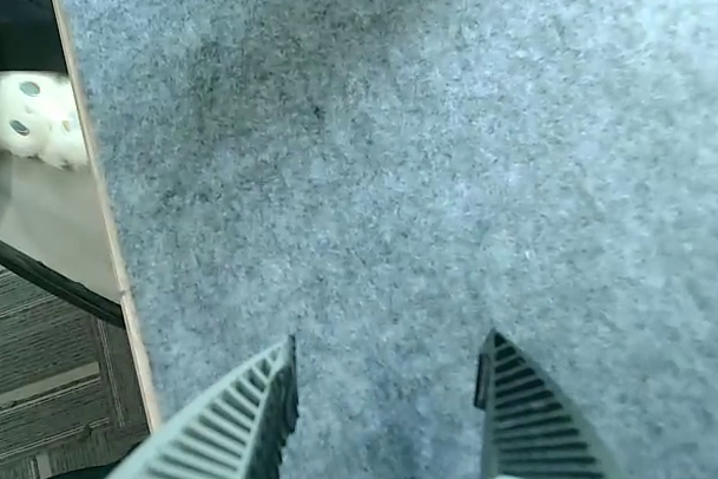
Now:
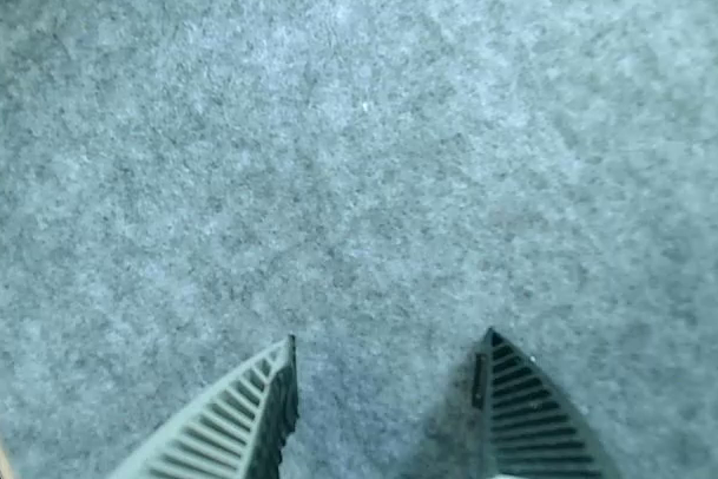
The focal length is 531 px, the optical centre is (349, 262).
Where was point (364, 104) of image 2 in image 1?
[524, 253]
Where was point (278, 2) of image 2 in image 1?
[463, 160]
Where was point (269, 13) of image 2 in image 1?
[454, 167]
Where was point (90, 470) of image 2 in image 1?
out of view
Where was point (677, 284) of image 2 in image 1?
out of view
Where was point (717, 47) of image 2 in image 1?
out of view
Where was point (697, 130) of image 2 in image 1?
out of view
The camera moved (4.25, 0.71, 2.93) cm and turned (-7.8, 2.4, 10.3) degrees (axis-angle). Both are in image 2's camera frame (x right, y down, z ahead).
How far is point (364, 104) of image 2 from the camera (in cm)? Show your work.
Same point in image 1: (524, 253)
Lens distortion: small
With the camera's turn undone = (524, 253) rotated by (7.8, -2.4, -10.3) degrees = (491, 152)
Disparity in x = 491 − 364 = 127 px
Pixels from centre = 491 − 349 = 142 px
Depth = (focal length × move right − pixels from centre × move ahead) / disparity = (531 × 4.25 − 142 × 2.93) / 127 = (2256.75 − 416.06) / 127 = 1840.69 / 127 = 14.5 cm
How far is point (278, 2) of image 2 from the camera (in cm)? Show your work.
Same point in image 1: (463, 160)
Lens distortion: small
With the camera's turn undone = (463, 160) rotated by (7.8, -2.4, -10.3) degrees = (417, 66)
Disparity in x = 417 − 278 = 139 px
Pixels from centre = 417 − 349 = 68 px
Depth = (focal length × move right − pixels from centre × move ahead) / disparity = (531 × 4.25 − 68 × 2.93) / 139 = (2256.75 − 199.24) / 139 = 2057.51 / 139 = 14.8 cm
